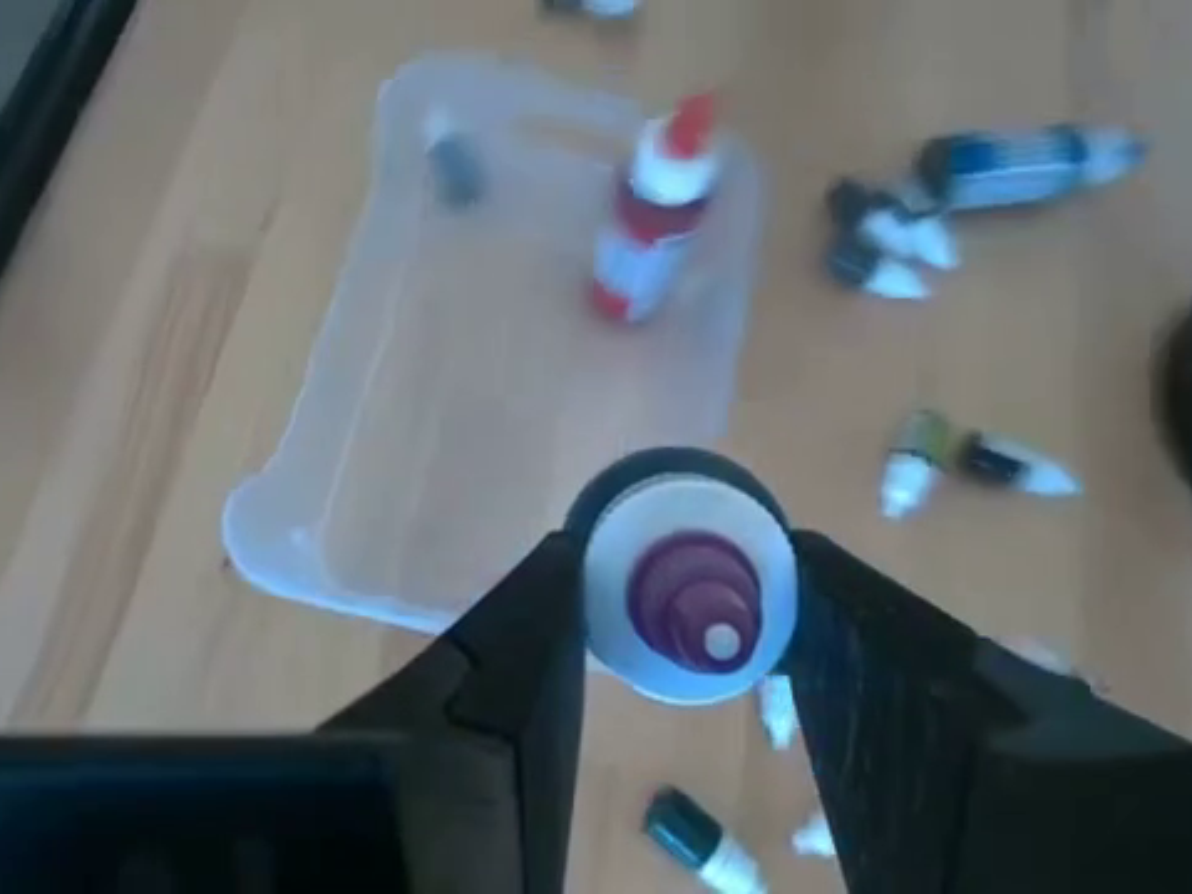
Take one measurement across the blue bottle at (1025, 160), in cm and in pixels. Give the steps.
Real size ≈ 3.2 cm
Edges: (1023, 132), (1029, 201)
Apparent size = √((1029 - 1023)² + (201 - 132)²) = 69 px
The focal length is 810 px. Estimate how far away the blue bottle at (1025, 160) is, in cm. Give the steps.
Distance from the camera = focal length · real size / apparent size = 810 · 3.2 / 69 = 37.6 cm
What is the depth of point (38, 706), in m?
0.276
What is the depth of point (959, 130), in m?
0.416
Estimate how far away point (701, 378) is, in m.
0.351
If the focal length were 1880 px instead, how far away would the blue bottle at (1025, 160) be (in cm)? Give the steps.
Distance from the camera = focal length · real size / apparent size = 1880 · 3.2 / 69 = 87.2 cm
